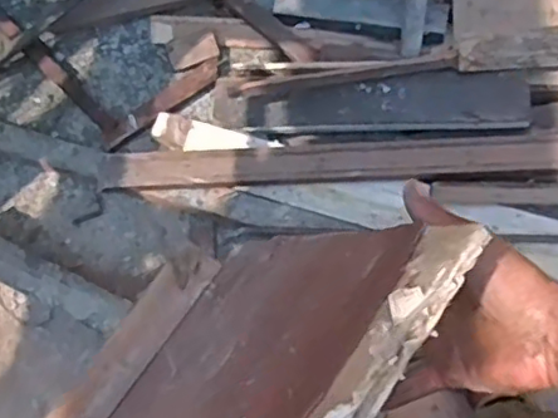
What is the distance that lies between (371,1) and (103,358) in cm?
95.0

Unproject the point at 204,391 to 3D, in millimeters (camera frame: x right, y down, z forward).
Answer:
(-59, 143, 580)

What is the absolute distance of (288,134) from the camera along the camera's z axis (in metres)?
1.469

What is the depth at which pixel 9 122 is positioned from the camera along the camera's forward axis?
149.4 cm

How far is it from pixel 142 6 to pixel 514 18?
2.546 feet

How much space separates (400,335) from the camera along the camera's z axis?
35.9 cm

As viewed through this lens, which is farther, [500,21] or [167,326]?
[500,21]

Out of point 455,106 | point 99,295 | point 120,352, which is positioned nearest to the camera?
point 120,352

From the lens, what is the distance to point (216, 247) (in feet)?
4.737

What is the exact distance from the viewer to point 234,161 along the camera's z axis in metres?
1.391

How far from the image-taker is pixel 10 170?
4.951 ft

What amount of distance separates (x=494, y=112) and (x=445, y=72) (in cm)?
11.9

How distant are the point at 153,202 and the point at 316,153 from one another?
348mm

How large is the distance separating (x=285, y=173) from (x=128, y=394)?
622mm

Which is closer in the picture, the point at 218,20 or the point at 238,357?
the point at 238,357

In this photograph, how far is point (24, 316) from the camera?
1373mm

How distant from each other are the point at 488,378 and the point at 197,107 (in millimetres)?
1148

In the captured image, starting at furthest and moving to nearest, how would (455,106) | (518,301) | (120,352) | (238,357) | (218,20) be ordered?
(218,20) > (455,106) > (120,352) > (238,357) > (518,301)

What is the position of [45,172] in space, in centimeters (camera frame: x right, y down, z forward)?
(-48.3, -7.6, 148.7)

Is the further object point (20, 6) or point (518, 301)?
point (20, 6)

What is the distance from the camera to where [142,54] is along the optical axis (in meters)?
1.574

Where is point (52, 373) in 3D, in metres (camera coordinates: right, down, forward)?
(-0.408, 0.295, 1.314)

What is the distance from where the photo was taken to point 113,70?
1563 mm
